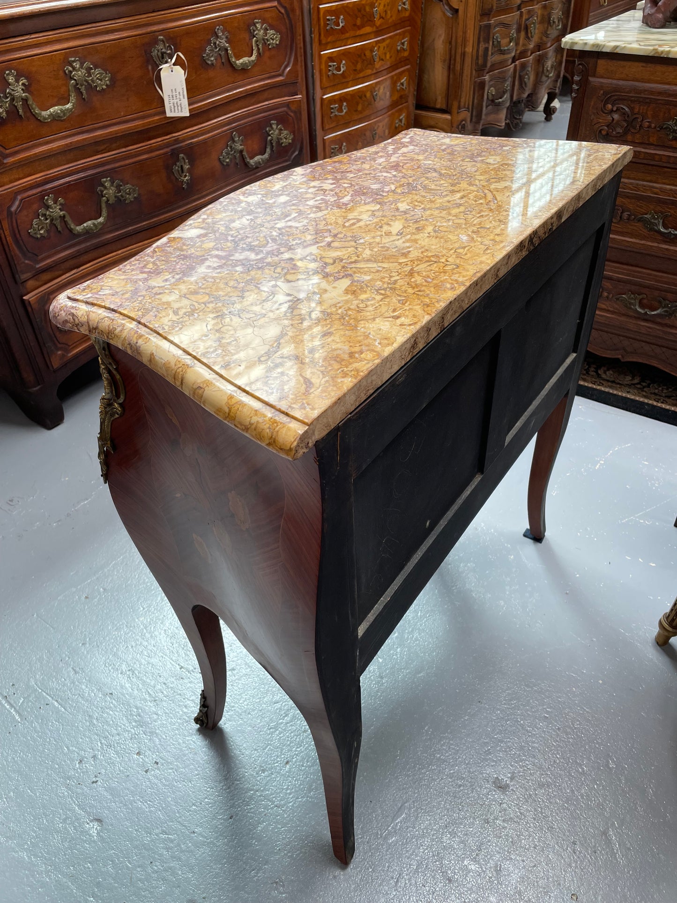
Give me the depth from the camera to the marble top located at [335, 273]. 3.7 feet
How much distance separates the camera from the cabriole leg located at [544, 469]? 6.3 feet
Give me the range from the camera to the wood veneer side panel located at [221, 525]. 3.6 feet
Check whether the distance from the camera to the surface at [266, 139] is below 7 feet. no
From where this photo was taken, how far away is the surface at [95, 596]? 6.4 feet
